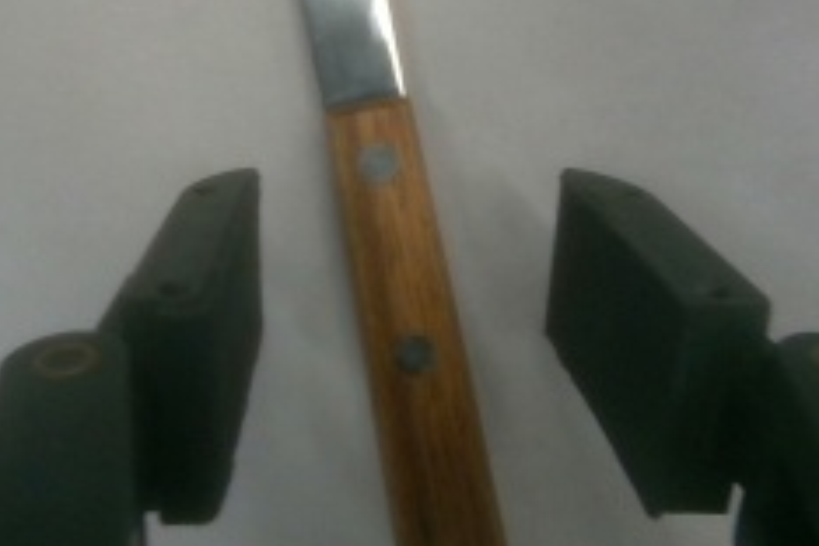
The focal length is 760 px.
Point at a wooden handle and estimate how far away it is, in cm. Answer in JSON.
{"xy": [446, 509], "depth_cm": 10.4}
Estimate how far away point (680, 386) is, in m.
0.07
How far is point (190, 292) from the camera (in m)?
0.07
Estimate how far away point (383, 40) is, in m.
0.12
